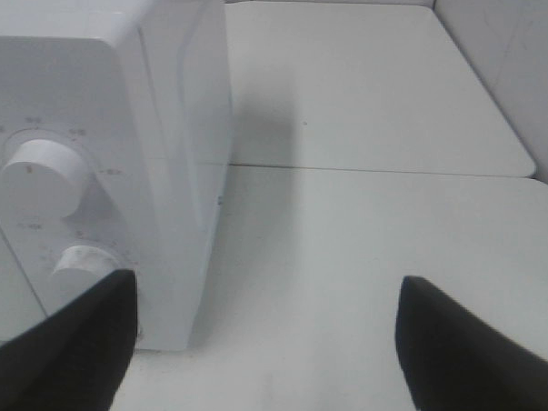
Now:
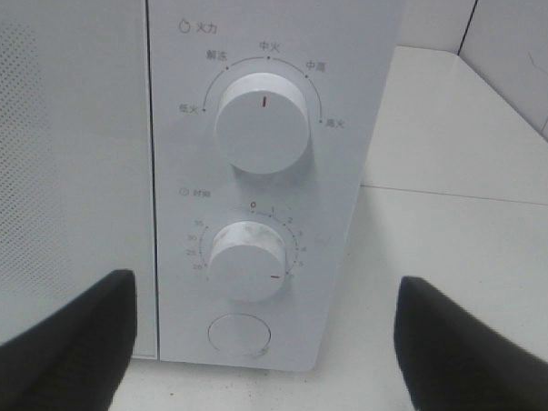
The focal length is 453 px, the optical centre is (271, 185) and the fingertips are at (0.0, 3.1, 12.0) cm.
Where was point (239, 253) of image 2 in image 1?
[68, 274]
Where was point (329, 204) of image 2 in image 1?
[139, 230]
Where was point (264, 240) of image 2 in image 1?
[88, 262]
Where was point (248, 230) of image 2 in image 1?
[77, 254]
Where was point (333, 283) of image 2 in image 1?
[172, 286]
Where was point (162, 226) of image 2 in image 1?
[17, 250]
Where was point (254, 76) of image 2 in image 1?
[29, 144]
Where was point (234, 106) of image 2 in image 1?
[8, 173]
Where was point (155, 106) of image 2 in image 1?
out of view
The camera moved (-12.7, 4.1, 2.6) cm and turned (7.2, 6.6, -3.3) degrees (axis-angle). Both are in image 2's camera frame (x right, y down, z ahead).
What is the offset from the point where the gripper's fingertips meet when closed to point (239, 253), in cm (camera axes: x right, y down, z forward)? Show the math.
In image 1: (68, 274)
Lens distortion: small
Corrected for the turn = (68, 274) rotated by (-7.2, -6.6, 3.3) degrees = (-14, 328)
Parallax in x = -14 - 239 = -253 px
Pixels from centre = -14 - 271 = -285 px
Depth = (focal length * move right - pixels from centre * move ahead) / parallax = (453 * (-12.7) - (-285) * 2.6) / (-253) = (-5753.1 - (-741)) / (-253) = -5012.1 / (-253) = 19.8 cm
Right of the camera = (x - centre x) * depth / focal length = (239 - 271) * 19.8 / 453 = -1.4 cm
Down from the camera = (y - centre y) * depth / focal length = (253 - 185) * 19.8 / 453 = 3.0 cm
From the fingertips = (right, down, depth) - fingertips = (-1.4, 3.0, 19.8) - (0.0, 3.1, 12.0) = (-1.4, -0.1, 7.8) cm
Between the fingers? no
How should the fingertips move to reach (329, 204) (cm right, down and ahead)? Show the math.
In image 1: (139, 230)
Lens distortion: small
Corrected for the turn = (139, 230) rotated by (-7.2, -6.6, 3.3) degrees = (72, 282)
Parallax in x = 72 - 329 = -257 px
Pixels from centre = 72 - 271 = -199 px
Depth = (focal length * move right - pixels from centre * move ahead) / parallax = (453 * (-12.7) - (-199) * 2.6) / (-257) = (-5753.1 - (-517.4)) / (-257) = -5235.7 / (-257) = 20.4 cm
Right of the camera = (x - centre x) * depth / focal length = (329 - 271) * 20.4 / 453 = 2.6 cm
Down from the camera = (y - centre y) * depth / focal length = (204 - 185) * 20.4 / 453 = 0.9 cm
From the fingertips = (right, down, depth) - fingertips = (2.6, 0.9, 20.4) - (0.0, 3.1, 12.0) = (2.6, -2.2, 8.4) cm
Between the fingers? no
